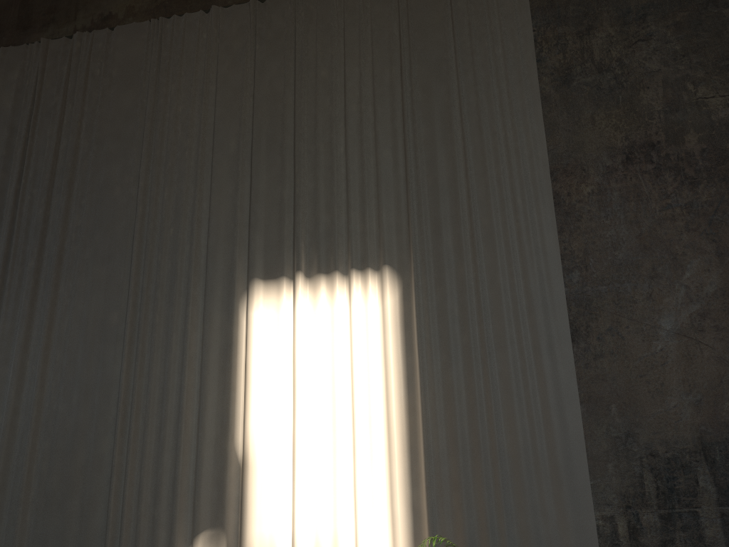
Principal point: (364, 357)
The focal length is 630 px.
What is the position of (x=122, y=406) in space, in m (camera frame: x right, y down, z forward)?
(-2.81, 0.56, 7.28)

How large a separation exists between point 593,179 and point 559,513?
3791 mm

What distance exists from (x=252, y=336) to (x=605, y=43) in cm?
557

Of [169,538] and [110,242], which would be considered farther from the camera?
[110,242]

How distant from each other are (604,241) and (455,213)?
5.53ft

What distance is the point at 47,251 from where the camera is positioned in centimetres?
824

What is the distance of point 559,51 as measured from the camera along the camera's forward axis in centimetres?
773

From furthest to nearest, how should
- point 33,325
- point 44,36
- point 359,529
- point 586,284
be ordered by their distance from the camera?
point 44,36 > point 33,325 > point 586,284 > point 359,529

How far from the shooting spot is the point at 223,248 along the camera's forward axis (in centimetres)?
768

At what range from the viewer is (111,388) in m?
7.43

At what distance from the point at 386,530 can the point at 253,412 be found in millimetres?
1951

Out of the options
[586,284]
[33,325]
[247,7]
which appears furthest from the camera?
[247,7]

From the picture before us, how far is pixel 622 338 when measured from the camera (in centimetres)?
661

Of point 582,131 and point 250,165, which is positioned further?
point 250,165

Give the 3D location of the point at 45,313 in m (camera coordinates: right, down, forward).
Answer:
(-4.00, -0.57, 7.85)

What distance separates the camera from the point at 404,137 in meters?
7.63

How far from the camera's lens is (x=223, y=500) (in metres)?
6.74

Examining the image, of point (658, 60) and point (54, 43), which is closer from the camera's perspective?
point (658, 60)

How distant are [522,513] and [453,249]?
2.97m

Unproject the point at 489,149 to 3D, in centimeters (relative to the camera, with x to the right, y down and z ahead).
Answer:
(147, -245, 734)

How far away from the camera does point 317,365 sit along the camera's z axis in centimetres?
700

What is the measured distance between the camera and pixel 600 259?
6895 millimetres

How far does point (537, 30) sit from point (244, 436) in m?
6.17
